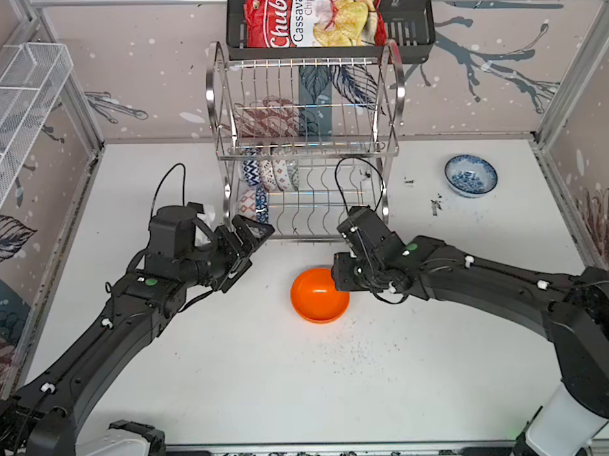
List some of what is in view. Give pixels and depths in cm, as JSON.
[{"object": "green pattern bowl", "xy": [294, 171], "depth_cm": 111.3}, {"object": "dark red pattern bowl", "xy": [267, 168], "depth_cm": 100.5}, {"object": "blue floral small bowl", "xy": [468, 174], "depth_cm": 114.6}, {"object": "red cassava chips bag", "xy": [310, 9], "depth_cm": 90.3}]
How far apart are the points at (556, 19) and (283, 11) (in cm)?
61.4
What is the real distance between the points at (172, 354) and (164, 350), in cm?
1.7
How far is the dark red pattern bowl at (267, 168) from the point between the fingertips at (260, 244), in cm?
21.9
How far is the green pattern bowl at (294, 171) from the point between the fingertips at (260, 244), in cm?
31.4
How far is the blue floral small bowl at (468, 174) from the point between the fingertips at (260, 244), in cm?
58.7
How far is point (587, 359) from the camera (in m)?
0.46
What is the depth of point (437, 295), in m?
0.62
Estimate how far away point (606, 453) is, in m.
0.77
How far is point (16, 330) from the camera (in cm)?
93.7
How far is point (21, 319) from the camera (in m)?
0.96
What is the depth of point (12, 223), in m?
0.95
